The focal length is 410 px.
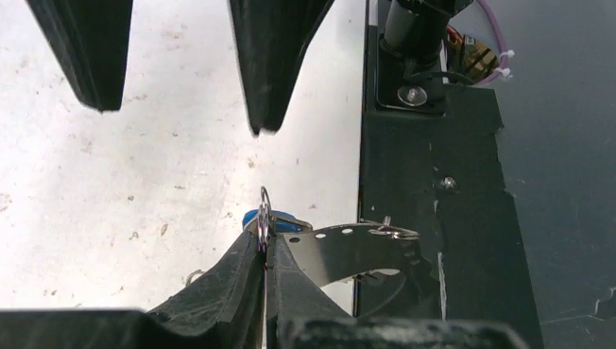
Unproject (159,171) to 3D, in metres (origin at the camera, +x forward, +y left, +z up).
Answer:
(0.359, 0.134, 0.003)

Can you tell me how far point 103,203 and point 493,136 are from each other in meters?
0.370

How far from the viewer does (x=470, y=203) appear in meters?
0.367

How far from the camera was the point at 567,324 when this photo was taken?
30.9 cm

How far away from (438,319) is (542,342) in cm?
7.5

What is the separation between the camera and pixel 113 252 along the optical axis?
0.310 meters

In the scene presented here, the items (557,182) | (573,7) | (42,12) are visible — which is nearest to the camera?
(42,12)

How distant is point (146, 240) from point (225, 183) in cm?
8.3

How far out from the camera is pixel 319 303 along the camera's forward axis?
0.083m

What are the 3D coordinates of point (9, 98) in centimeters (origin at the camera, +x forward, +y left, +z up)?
(39.5, 30.3, 7.7)

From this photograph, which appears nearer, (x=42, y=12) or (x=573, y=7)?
(x=42, y=12)

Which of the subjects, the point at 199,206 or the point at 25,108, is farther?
the point at 25,108

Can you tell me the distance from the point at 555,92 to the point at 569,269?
8.44 inches

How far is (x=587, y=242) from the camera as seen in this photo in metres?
0.354

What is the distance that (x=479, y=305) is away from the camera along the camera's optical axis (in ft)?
1.025

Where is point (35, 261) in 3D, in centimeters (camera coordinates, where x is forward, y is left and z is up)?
(29.9, 21.3, -6.8)

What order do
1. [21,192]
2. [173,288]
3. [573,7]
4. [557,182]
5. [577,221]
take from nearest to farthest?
[173,288] → [21,192] → [577,221] → [557,182] → [573,7]

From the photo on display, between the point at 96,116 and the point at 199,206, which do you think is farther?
the point at 96,116

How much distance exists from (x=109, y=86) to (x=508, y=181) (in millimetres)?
358

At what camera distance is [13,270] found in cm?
29.4

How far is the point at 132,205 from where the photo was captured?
0.336 metres

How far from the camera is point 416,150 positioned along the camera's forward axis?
0.397m

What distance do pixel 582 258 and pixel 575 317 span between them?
2.11 inches
